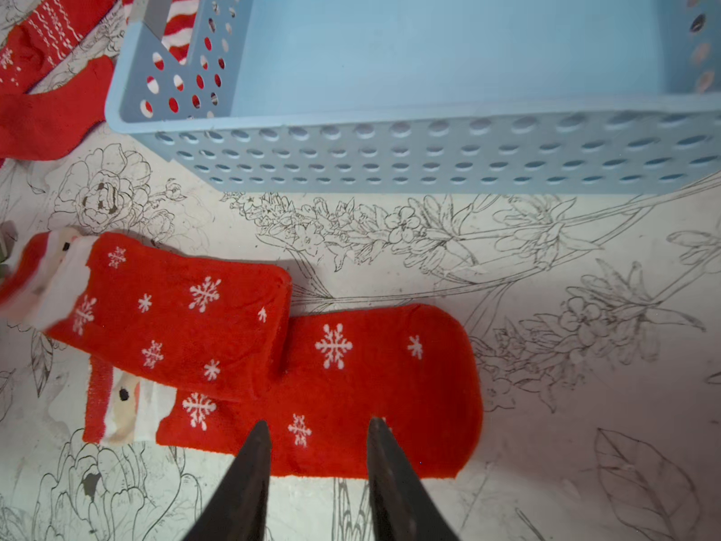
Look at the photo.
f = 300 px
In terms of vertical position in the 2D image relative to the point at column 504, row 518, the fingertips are further up.
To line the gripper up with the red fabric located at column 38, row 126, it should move 26.8 centimeters left and 6.9 centimeters up.
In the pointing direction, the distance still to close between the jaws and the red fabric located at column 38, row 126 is 24.7 centimeters.
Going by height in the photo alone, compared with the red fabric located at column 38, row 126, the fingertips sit lower.
